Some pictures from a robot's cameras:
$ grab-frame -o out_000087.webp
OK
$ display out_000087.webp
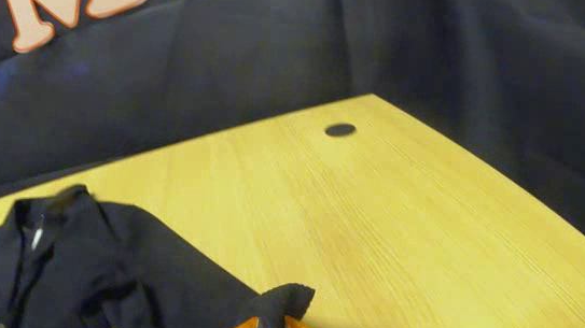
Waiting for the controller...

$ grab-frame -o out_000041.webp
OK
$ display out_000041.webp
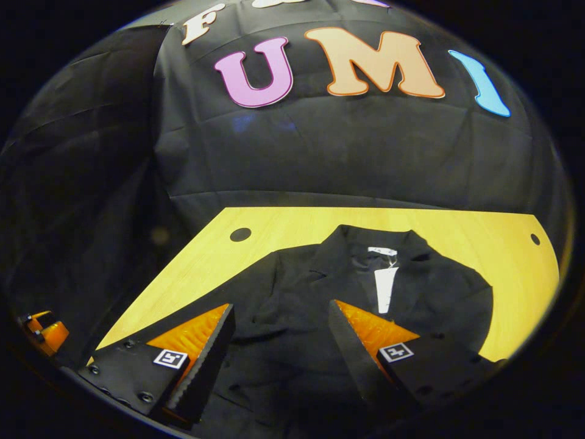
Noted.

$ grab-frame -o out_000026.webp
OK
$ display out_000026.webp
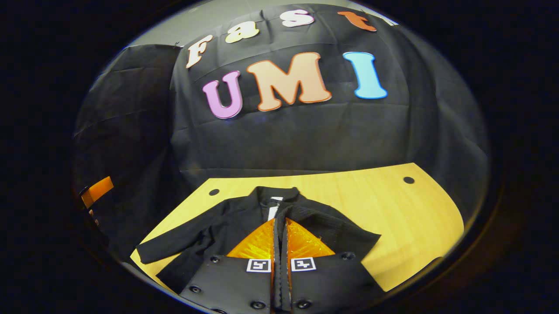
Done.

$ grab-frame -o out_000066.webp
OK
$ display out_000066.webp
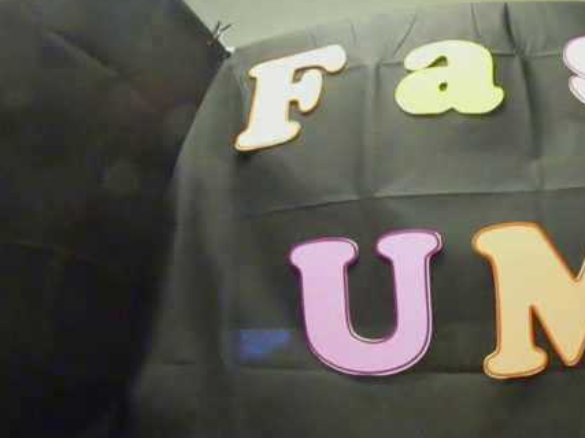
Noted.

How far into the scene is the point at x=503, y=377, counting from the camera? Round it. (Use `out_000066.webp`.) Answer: It's about 61 centimeters away.
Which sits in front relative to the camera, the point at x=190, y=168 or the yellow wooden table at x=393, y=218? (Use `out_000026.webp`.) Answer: The yellow wooden table at x=393, y=218 is closest.
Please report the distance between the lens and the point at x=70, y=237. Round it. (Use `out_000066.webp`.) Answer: The camera is 70 centimeters from the point at x=70, y=237.
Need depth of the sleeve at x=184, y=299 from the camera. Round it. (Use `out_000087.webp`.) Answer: Depth: 30 centimeters.
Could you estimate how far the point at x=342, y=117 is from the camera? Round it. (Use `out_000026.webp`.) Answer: 57 centimeters from the camera.
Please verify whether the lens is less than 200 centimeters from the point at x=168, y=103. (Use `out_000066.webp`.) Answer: Yes.
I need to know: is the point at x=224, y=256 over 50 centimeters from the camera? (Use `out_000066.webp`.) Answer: Yes.
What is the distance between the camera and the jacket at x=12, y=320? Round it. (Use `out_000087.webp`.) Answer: The camera is 27 centimeters from the jacket at x=12, y=320.
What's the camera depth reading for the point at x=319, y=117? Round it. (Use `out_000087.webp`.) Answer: The depth is 67 centimeters.
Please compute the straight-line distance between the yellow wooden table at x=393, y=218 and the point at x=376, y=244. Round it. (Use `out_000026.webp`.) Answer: Just about 11 centimeters.
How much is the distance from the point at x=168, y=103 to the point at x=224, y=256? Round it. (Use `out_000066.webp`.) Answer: Around 42 centimeters.
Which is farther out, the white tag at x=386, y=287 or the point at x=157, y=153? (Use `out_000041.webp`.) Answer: The point at x=157, y=153, it's more distant.
